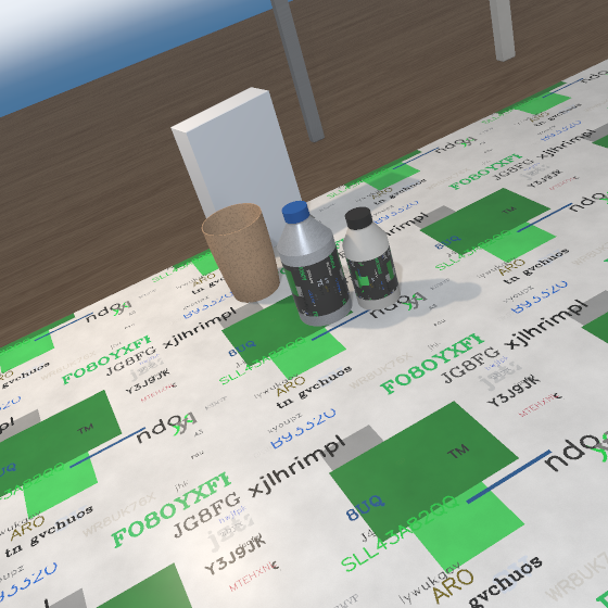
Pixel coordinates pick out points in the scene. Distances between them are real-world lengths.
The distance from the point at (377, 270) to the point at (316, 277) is 72 mm.
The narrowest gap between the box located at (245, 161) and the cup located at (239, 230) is 30 mm.
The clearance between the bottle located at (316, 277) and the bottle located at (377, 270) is 7 mm.
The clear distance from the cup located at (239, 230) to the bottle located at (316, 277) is 55 mm.
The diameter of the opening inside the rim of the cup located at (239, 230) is 78 mm.
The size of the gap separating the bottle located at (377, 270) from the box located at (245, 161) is 208 mm.
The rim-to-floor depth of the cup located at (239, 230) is 106 mm.
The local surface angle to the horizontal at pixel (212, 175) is 90 degrees.
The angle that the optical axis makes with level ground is 33 degrees.
